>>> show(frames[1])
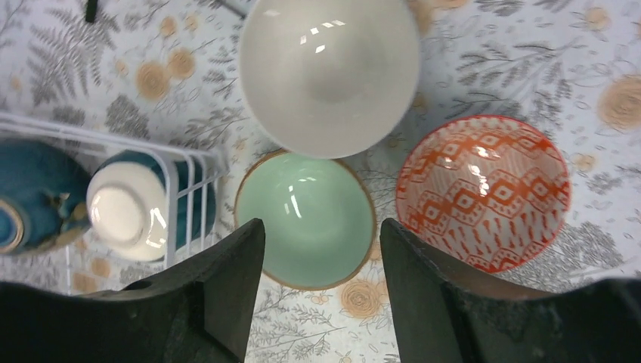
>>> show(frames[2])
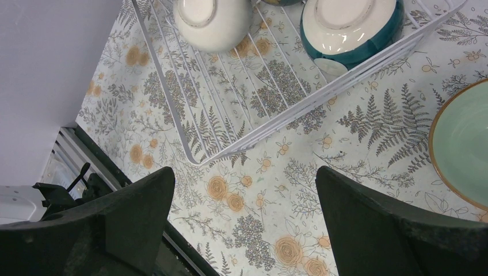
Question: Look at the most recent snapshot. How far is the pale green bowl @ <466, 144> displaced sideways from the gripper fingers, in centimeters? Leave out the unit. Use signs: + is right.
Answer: 23.7

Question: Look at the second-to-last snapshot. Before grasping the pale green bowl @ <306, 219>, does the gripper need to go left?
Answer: Yes.

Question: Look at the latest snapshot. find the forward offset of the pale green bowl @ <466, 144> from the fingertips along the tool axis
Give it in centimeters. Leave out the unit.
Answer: 8.5

